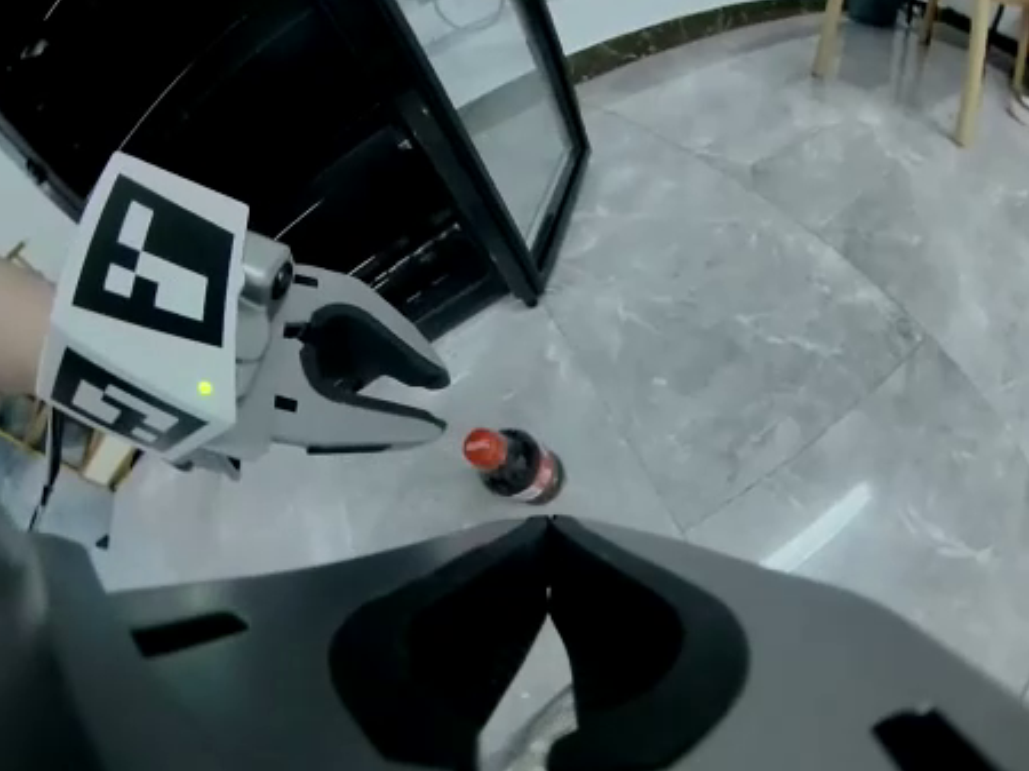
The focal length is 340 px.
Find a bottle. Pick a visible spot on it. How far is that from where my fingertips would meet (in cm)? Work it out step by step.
Where the fingertips would meet: pixel (528, 510), depth ≈ 10.7 cm
Bottle: pixel (511, 467), depth ≈ 28.9 cm
Ahead = object depth - fingertip depth = 28.9 - 10.7 = 18.2 cm
Right of the fingertips ≈ -2.7 cm
Down from the fingertips ≈ 5.1 cm
Distance = sqrt(ahead^2 + right^2 + down^2) = sqrt(18.2^2 + (-2.7)^2 + 5.1^2) = 19.1 cm
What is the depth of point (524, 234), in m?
0.510
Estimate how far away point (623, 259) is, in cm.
52.9
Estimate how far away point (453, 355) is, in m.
0.538
